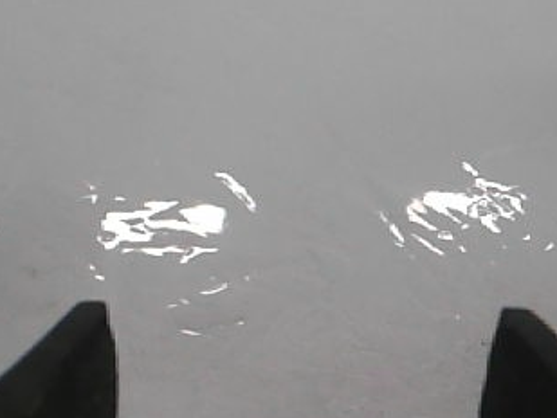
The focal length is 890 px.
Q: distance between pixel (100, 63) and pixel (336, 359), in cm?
11.0
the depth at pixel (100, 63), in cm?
23.6
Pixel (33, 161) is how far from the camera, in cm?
23.1
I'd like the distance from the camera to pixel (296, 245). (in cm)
26.2
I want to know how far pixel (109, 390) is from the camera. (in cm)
10.9
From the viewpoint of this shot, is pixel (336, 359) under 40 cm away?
Yep
